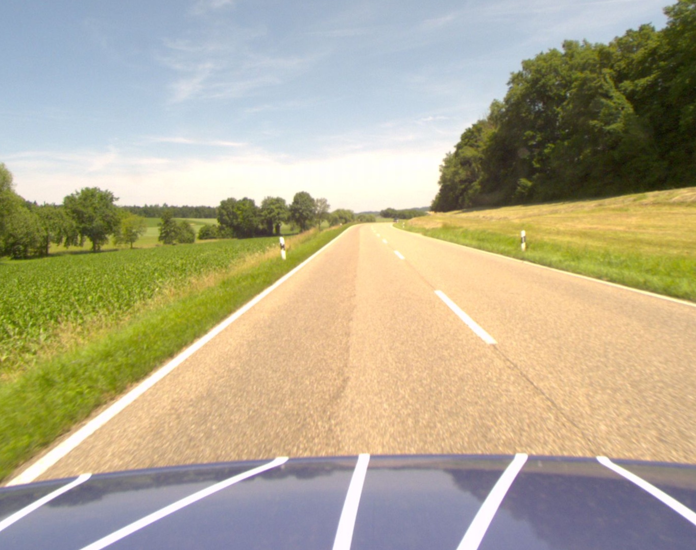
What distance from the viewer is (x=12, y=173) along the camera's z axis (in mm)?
72113

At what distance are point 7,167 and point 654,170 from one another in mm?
85772

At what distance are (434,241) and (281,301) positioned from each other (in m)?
20.1

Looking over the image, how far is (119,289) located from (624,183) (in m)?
47.3

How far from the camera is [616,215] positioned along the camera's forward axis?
25195mm

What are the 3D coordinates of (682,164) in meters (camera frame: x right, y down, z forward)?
(30.09, -9.91, 39.47)

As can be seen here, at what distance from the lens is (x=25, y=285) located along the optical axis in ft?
103

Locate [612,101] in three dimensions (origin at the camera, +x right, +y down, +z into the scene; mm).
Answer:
(26725, -17383, 44002)

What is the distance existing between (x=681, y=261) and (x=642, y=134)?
3681 cm

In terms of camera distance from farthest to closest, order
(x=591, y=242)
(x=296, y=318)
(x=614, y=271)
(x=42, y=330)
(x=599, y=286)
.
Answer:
(x=591, y=242) > (x=42, y=330) > (x=614, y=271) > (x=599, y=286) > (x=296, y=318)

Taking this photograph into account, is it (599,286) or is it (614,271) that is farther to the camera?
(614,271)

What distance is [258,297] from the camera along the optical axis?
10130 mm

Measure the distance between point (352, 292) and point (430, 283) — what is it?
2012 millimetres

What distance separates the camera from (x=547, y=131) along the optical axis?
63878mm

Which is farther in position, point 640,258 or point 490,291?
point 640,258

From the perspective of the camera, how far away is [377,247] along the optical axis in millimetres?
24459

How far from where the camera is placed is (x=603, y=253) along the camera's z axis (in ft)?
48.5

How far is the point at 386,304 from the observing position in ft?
29.6

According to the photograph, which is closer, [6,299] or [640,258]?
[640,258]

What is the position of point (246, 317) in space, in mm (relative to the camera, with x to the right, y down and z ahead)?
(-1738, 706, 8400)

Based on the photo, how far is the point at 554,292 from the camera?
922cm

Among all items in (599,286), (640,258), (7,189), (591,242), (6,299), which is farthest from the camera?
(7,189)

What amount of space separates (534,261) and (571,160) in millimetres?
48322
